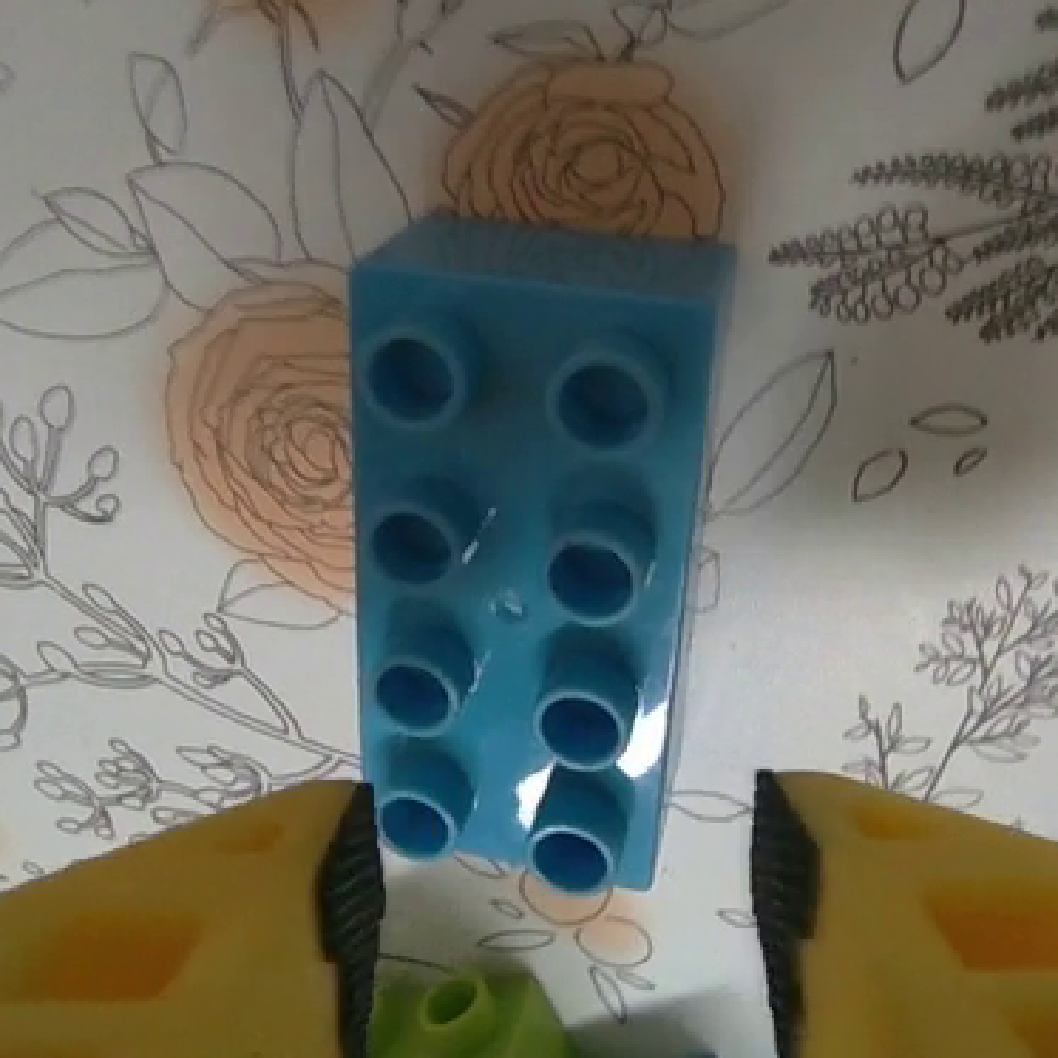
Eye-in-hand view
With only the camera's flash lighting them and equally reflective surfaces, which should I tell someone will look dimmer, the blue lego at 529,361 or the small green brick at 460,1031? the small green brick
If an ultrasonic sensor beside the lens pinged both, which echo would return last: the blue lego at 529,361 or the small green brick at 460,1031? the small green brick
